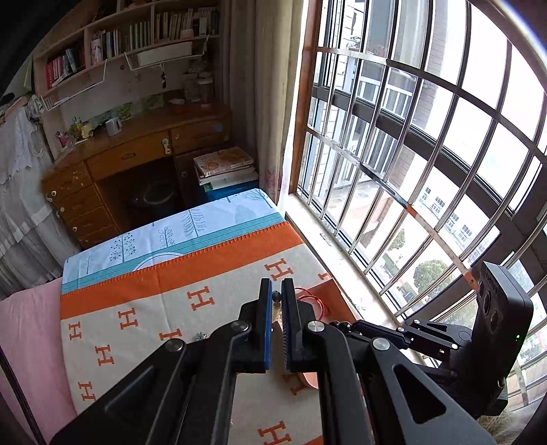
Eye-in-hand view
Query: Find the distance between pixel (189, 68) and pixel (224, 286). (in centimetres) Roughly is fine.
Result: 141 centimetres
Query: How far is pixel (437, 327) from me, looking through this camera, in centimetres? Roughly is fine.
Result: 15 centimetres
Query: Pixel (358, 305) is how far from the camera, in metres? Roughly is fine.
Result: 0.75 metres
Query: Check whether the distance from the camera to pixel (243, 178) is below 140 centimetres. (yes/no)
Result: Yes
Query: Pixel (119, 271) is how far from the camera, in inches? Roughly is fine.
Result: 16 inches
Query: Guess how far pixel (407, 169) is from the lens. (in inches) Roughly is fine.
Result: 20 inches
